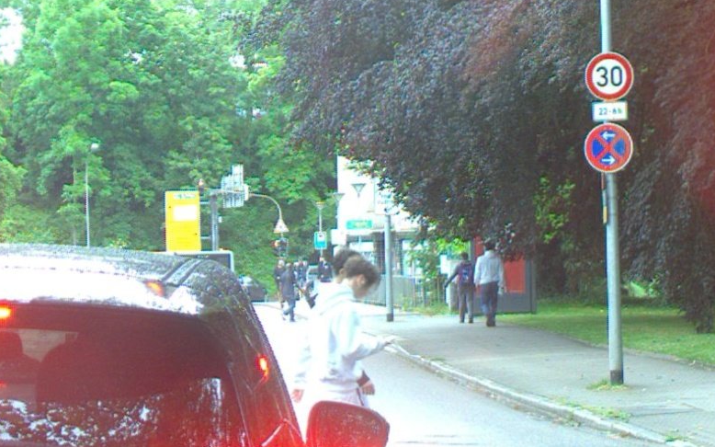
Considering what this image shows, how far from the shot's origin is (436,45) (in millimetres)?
57399

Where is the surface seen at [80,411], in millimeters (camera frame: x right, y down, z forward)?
(-481, 324, 5450)

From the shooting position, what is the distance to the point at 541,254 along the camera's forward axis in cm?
6988

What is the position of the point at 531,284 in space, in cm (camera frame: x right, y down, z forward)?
(411, 145, 7472)

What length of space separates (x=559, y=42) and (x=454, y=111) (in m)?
4.53

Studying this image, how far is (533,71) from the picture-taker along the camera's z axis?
51.3 metres

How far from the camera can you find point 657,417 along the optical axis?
1299 inches

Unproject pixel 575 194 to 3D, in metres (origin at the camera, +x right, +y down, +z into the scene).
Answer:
(4.52, -0.59, 65.85)

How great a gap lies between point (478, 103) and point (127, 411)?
49.4m

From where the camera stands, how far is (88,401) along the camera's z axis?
5098 mm

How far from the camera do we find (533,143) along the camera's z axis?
5764 centimetres

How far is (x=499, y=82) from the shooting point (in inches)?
2021

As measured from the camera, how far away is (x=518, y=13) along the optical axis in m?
54.8

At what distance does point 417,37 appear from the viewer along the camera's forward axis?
208 feet

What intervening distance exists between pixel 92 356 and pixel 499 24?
162 ft
